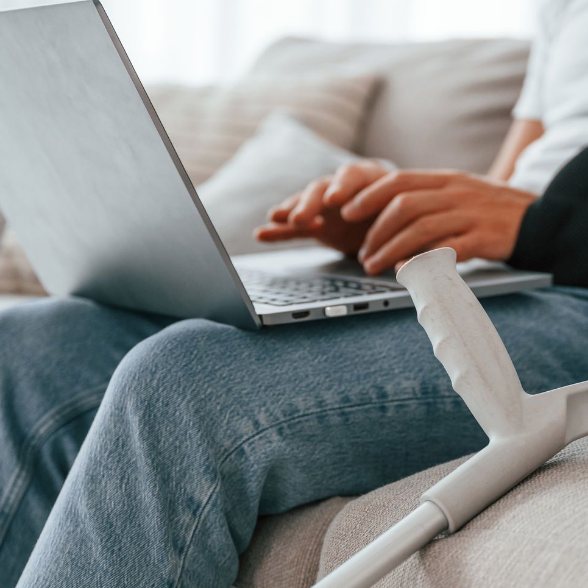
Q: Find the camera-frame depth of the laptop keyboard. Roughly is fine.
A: 1050 millimeters.
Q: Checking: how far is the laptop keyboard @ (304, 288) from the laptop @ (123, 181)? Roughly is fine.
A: 184 millimeters.
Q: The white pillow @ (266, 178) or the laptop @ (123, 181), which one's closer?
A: The laptop.
